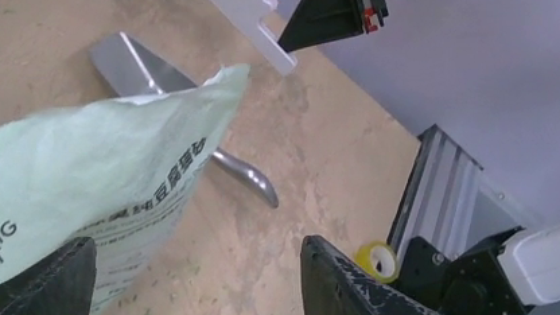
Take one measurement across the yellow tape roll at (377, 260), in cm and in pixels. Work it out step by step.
Physical span ≈ 5.2 cm
Edge pixels: (363, 245), (396, 278)
Apparent span = √((396 − 363)² + (278 − 245)²) = 47 px
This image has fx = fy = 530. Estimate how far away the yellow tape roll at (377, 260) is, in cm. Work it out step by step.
Distance from the camera = focal length × physical span / apparent span = 530 × 5.2 / 47 = 58.6 cm
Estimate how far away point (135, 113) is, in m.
0.25
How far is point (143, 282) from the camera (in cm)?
45.3
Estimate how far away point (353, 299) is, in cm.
9.7
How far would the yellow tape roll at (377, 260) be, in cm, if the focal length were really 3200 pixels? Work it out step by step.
Distance from the camera = focal length × physical span / apparent span = 3200 × 5.2 / 47 = 354.0 cm
